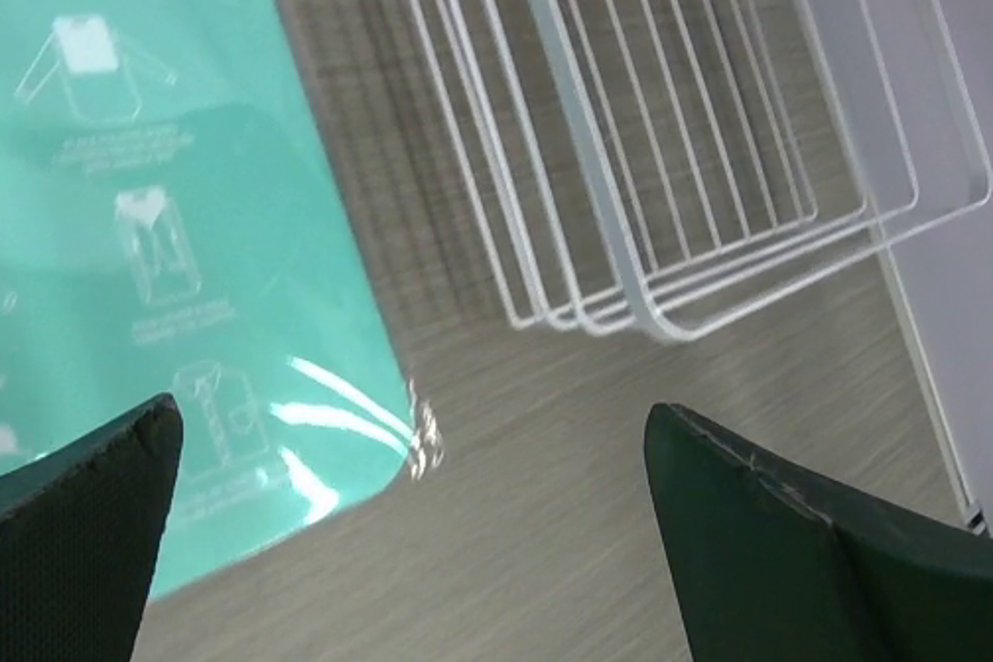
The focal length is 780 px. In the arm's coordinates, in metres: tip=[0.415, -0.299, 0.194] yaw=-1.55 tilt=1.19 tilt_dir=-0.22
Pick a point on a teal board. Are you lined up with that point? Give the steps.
Teal board: pixel (103, 198)
Where the gripper would land if lowered straight down: (192, 465)
Gap right in the image ≈ -0.042 m
Gap up in the image ≈ 0.099 m
Image right, in the arm's axes = (cos(yaw), sin(yaw)) = (cos(-1.55), sin(-1.55)) = (0.021, -1.000)
Image up, in the arm's axes = (-sin(yaw), cos(yaw)) = (1.000, 0.021)
Move = gap right × image right + gap up × image up = -0.042 × (0.021, -1.000) + 0.099 × (1.000, 0.021) = (0.098, 0.044) m
Goal = tip + move = (0.415, -0.299) + (0.098, 0.044) = (0.513, -0.255) m
Distance to move = √(0.098² + 0.044²) = 0.107 m
Lined up (within 0.02 m)? 0.107 ≥ 0.02, so no
